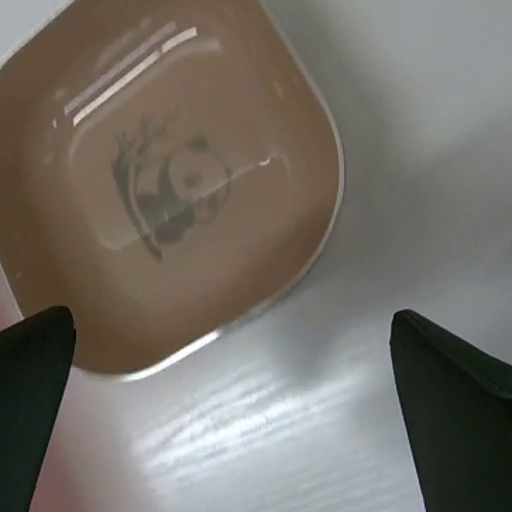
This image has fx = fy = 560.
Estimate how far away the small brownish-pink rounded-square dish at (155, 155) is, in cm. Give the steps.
Physical size ≈ 14.1 cm
Edges: (55, 19), (241, 316)
Apparent size = sqrt((241 - 55)^2 + (316 - 19)^2) = 350 px
Depth = focal length * physical size / apparent size = 560 * 14.1 / 350 = 22.6 cm
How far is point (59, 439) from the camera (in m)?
0.254
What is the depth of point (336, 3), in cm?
21.4
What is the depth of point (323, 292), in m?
0.212
